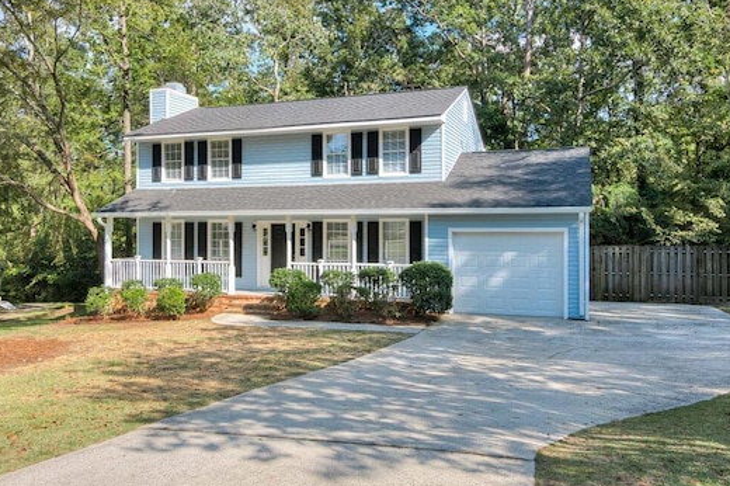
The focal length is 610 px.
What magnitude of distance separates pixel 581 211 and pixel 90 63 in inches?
895

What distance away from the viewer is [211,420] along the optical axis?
6.37m

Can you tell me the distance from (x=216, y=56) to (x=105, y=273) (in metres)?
14.8

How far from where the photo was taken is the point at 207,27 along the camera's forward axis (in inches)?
1245

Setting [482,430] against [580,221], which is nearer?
[482,430]

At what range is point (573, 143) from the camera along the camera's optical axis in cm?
2391

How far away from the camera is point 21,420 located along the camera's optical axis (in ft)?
21.6

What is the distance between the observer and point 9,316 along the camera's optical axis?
22.1 metres

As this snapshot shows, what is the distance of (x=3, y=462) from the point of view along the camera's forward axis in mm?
5209

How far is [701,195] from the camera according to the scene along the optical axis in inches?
834

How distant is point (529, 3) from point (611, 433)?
24.4 meters

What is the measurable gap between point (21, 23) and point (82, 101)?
10510 mm

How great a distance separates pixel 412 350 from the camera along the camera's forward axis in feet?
35.8

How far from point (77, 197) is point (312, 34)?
1600cm

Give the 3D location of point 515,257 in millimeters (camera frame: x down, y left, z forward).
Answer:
(366, -3788, 15511)

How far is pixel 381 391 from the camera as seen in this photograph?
775 centimetres

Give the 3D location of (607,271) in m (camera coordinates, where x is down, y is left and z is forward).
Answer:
(0.91, -7.72, 19.76)

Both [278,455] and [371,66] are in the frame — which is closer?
[278,455]

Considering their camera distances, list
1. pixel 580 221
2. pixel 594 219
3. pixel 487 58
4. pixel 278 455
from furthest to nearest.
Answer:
pixel 487 58
pixel 594 219
pixel 580 221
pixel 278 455

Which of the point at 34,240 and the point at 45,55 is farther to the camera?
the point at 34,240

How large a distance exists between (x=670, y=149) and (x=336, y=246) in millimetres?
12855

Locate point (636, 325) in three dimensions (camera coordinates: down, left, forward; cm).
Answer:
(184, -609, 1395)

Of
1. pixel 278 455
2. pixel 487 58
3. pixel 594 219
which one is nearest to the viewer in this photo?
pixel 278 455
